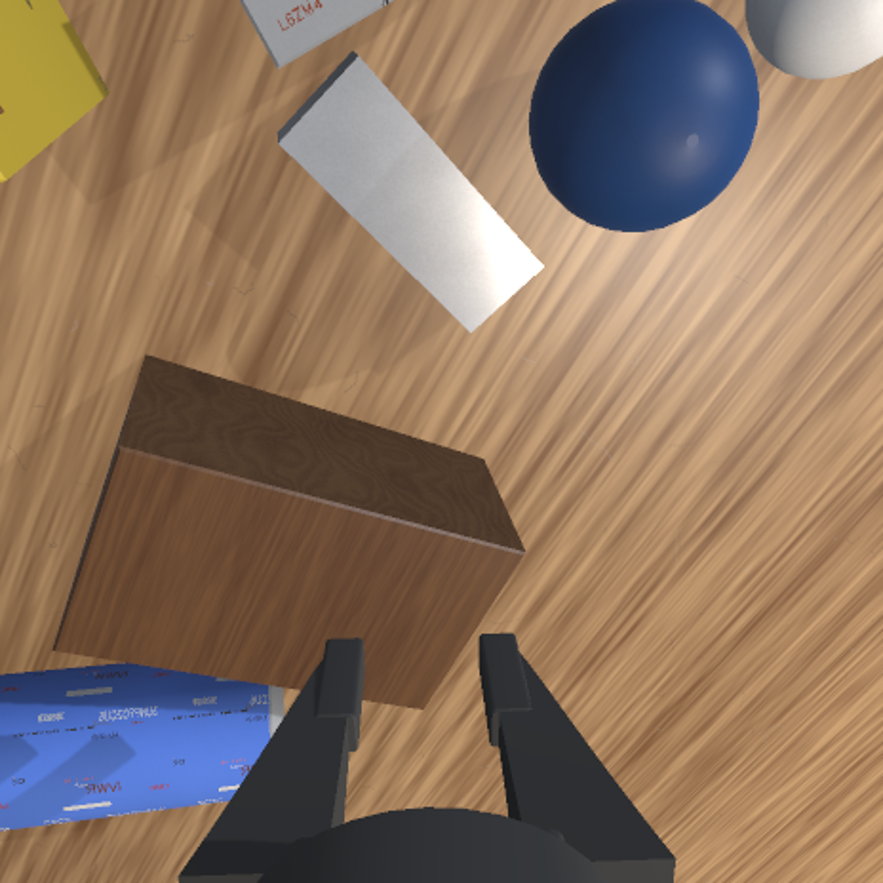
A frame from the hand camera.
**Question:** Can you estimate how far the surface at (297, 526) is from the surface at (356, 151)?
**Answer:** Around 10 centimeters.

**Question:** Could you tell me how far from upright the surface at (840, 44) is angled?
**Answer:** Around 51 degrees.

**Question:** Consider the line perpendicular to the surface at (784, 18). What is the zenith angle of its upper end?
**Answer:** Around 66 degrees.

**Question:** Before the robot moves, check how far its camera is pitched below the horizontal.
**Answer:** Around 55 degrees.

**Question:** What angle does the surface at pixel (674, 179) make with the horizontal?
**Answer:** Around 21 degrees.

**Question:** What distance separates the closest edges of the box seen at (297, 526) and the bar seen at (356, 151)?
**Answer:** Around 5 centimeters.

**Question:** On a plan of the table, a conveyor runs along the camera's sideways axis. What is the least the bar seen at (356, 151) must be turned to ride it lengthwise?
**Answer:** Around 48 degrees.

